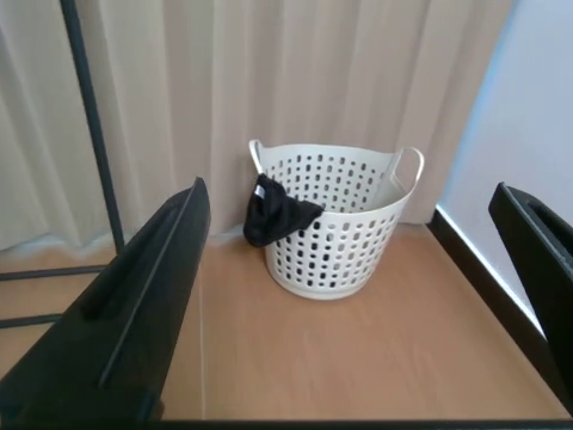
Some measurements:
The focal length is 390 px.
Is the gap between the camera and pixel (442, 88) smaller than 62 cm?
no
How far does the camera sit from pixel (450, 34)?
roughly 100.0 cm
What's the camera's distance to pixel (361, 312)?
roughly 106.4 cm
Please report the distance between the lens and pixel (305, 169).
roughly 119.7 cm
Which has the lower depth value, pixel (294, 370) or pixel (72, 281)?
pixel (294, 370)
